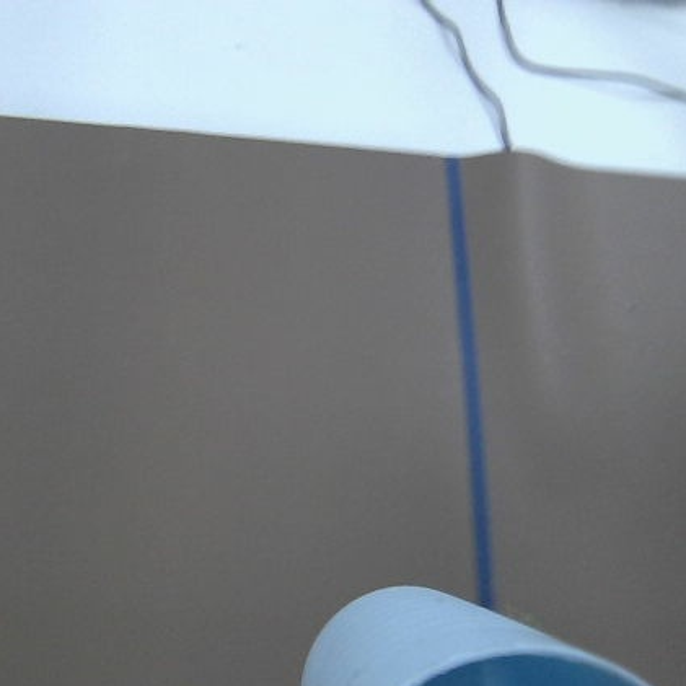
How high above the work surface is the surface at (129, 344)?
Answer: 0.0 centimeters
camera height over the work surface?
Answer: 42.4 centimeters
